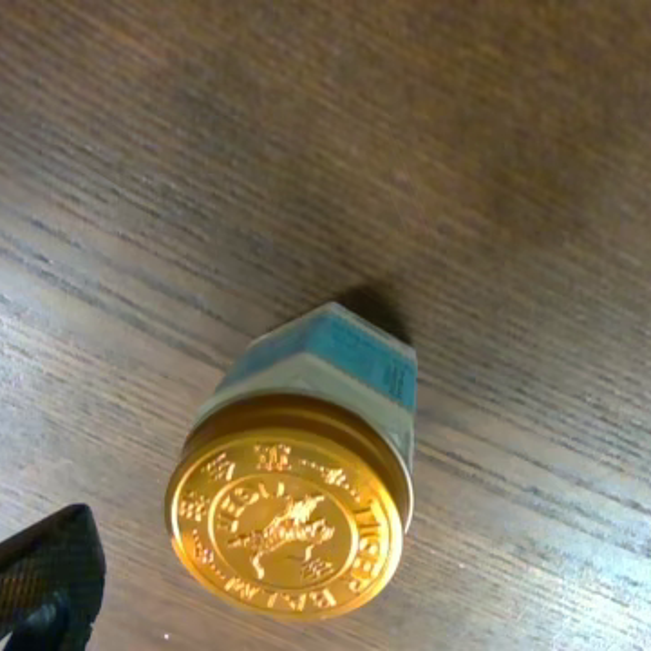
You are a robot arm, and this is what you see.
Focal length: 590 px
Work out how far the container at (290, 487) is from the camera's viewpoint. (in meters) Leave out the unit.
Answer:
0.089
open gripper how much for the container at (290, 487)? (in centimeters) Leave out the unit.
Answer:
3.6
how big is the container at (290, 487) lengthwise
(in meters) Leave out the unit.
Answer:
0.060
